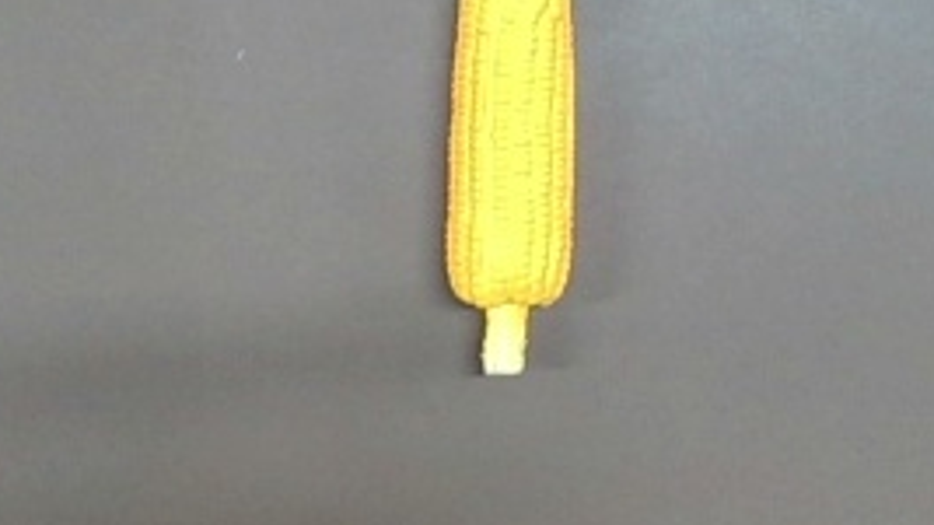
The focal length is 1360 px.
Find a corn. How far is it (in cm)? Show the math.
Location: (508, 215)
Endpoints: (453, 106), (571, 106)
Span in pixels = 571 − 453 = 118 px
Real span ≈ 4.7 cm
Depth = focal length × real span ÷ span in pixels = 1360 × 4.7 ÷ 118 = 54.2 cm
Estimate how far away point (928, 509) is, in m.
0.589
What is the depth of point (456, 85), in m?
0.540
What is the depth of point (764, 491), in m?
0.591
